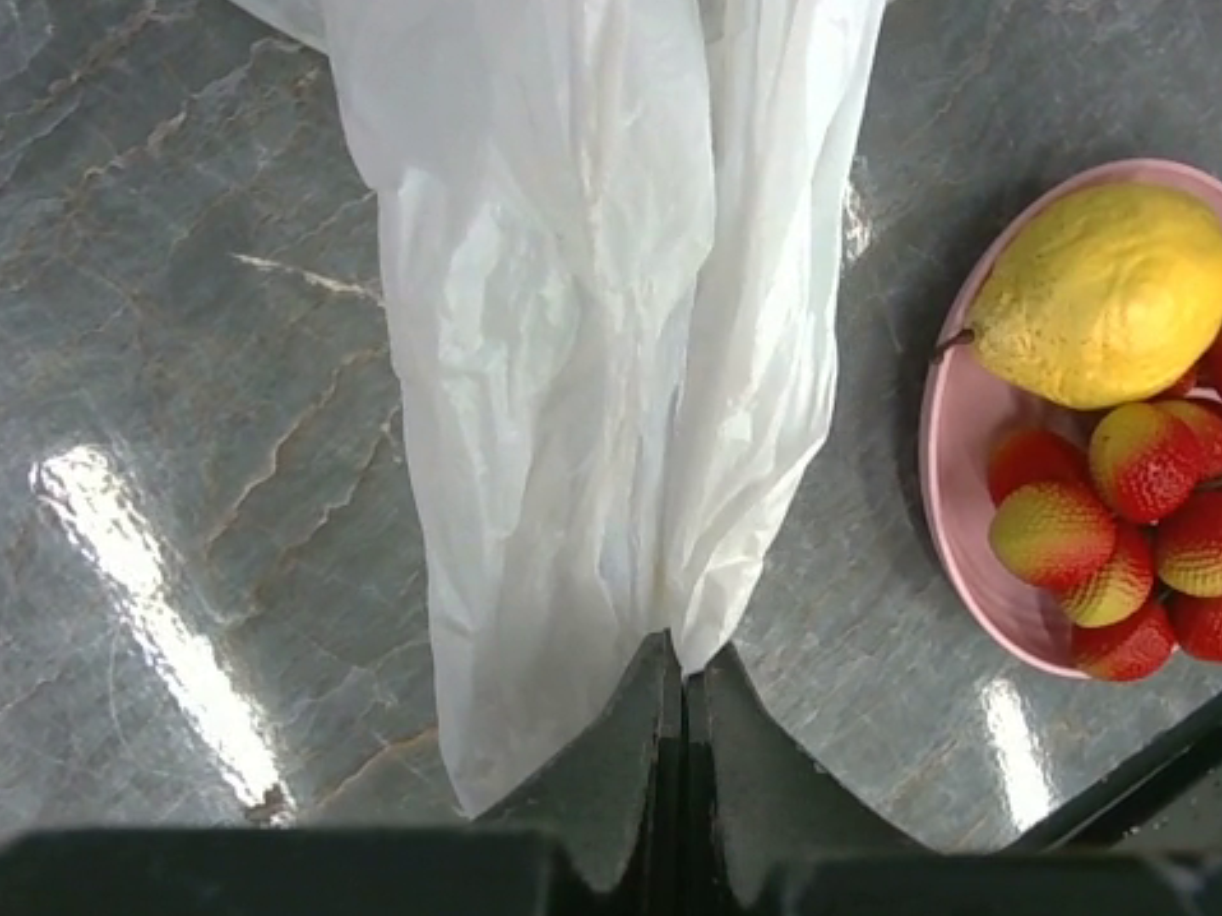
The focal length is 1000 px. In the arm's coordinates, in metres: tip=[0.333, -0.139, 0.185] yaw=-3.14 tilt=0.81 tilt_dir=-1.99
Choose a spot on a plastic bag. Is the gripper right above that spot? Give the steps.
Plastic bag: pixel (600, 139)
Going straight down, the gripper lands at: (468, 507)
Error right in the picture ~ -0.007 m, ignoring height (the point only appears right of the landing spot because of the viewpoint)
Error up in the picture ~ 0.075 m
Picture right, in the arm's axes = (cos(yaw), sin(yaw)) = (cos(-3.14), sin(-3.14)) = (-1.000, -0.002)
Picture up, in the arm's axes = (-sin(yaw), cos(yaw)) = (0.002, -1.000)
Move = error right * picture right + error up * picture up = -0.007 * (-1.000, -0.002) + 0.075 * (0.002, -1.000) = (0.007, -0.075) m
New position = tip + move = (0.333, -0.139) + (0.007, -0.075) = (0.340, -0.214) m
Length of the move = sqrt(0.007**2 + (-0.075)**2) = 0.075 m
Lined up (within 0.02 m)? 0.075 >= 0.02, so no
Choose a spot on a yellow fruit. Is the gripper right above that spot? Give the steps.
Yellow fruit: pixel (1105, 299)
Going straight down, the gripper lands at: (468, 507)
Error right in the picture ~ 0.185 m
Error up in the picture ~ 0.063 m
Picture right, in the arm's axes = (cos(yaw), sin(yaw)) = (cos(-3.14), sin(-3.14)) = (-1.000, -0.002)
Picture up, in the arm's axes = (-sin(yaw), cos(yaw)) = (0.002, -1.000)
Move = error right * picture right + error up * picture up = 0.185 * (-1.000, -0.002) + 0.063 * (0.002, -1.000) = (-0.185, -0.063) m
New position = tip + move = (0.333, -0.139) + (-0.185, -0.063) = (0.148, -0.202) m
Length of the move = sqrt((-0.185)**2 + (-0.063)**2) = 0.195 m
Lined up (within 0.02 m)? 0.195 >= 0.02, so no
